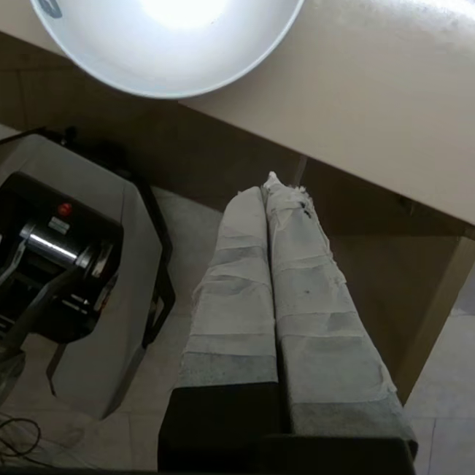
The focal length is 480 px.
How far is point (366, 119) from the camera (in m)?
0.253
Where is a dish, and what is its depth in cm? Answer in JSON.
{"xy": [167, 26], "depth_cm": 23.6}
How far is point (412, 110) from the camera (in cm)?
25.1
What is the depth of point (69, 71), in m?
1.191
